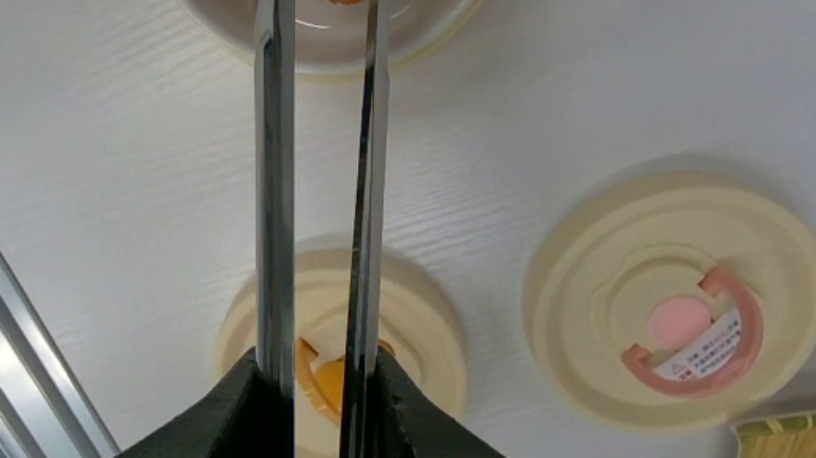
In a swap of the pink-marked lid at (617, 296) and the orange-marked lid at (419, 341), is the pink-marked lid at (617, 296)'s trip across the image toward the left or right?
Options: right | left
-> left
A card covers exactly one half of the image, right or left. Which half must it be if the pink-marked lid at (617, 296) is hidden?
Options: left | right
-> right
